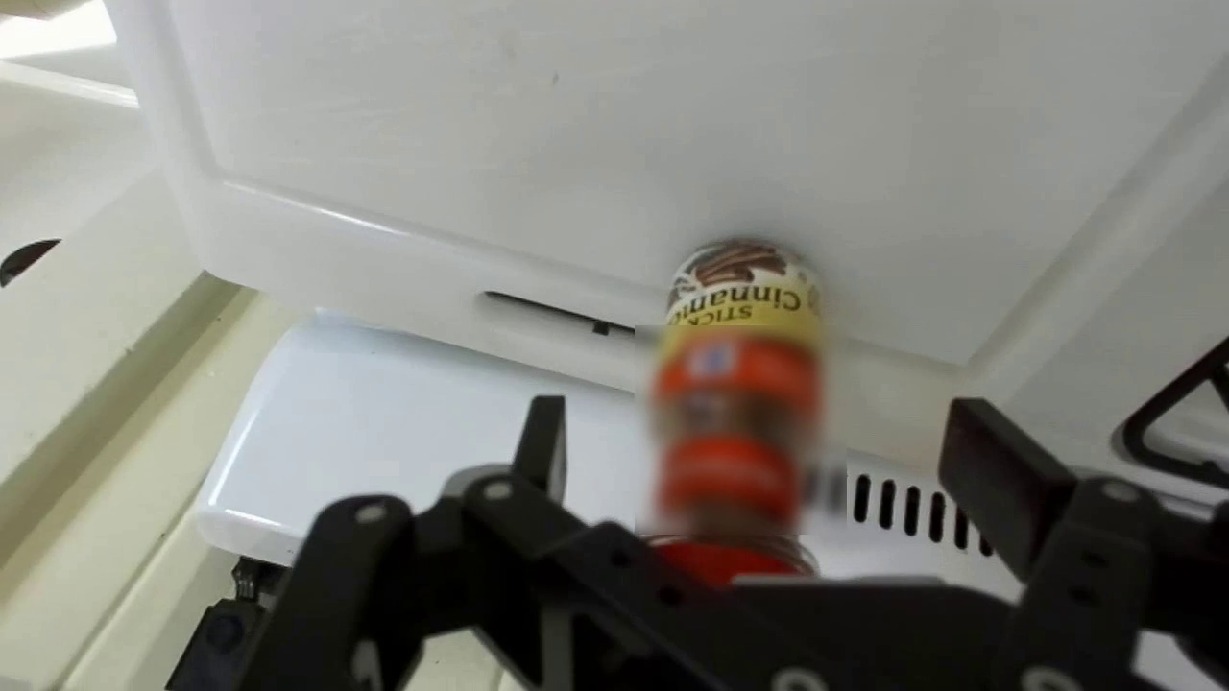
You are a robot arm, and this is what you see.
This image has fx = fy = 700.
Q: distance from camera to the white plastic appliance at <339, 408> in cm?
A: 29.4 cm
